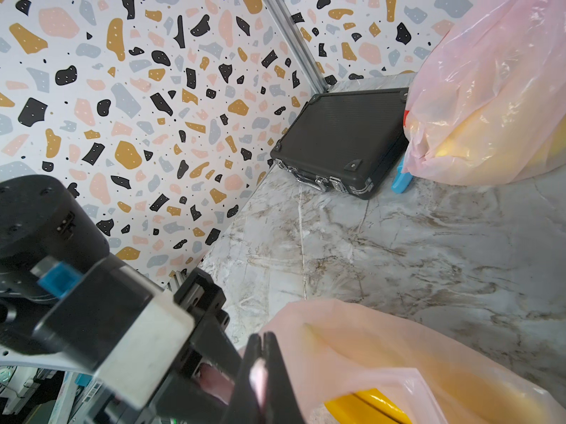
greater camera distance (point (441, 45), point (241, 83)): Point (241, 83).
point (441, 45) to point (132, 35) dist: 0.60 m.
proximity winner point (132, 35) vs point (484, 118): Point (484, 118).
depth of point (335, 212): 0.48 m.
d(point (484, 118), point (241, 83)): 0.57 m.
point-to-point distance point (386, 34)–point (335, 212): 0.39 m.
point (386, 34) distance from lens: 0.54 m.
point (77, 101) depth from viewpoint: 0.48 m.
